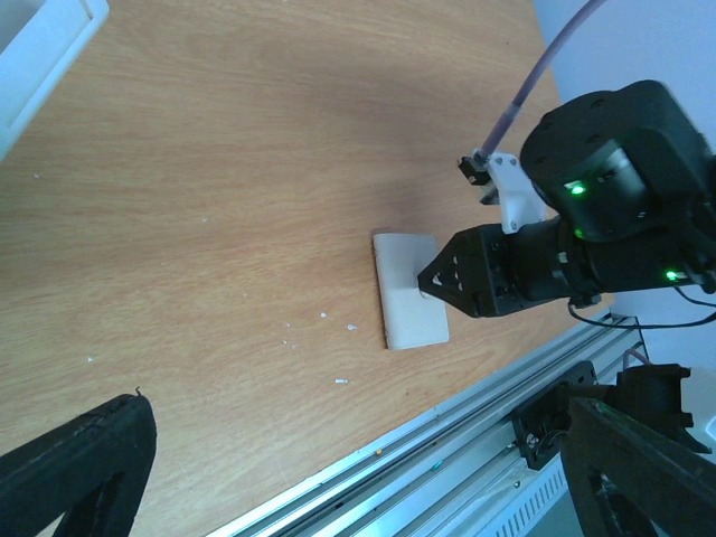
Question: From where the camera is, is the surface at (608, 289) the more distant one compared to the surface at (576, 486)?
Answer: yes

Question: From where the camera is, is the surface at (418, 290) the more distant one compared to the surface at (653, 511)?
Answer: yes

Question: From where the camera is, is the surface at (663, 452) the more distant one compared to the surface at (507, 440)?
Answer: no

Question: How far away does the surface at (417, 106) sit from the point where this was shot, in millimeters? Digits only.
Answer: 483

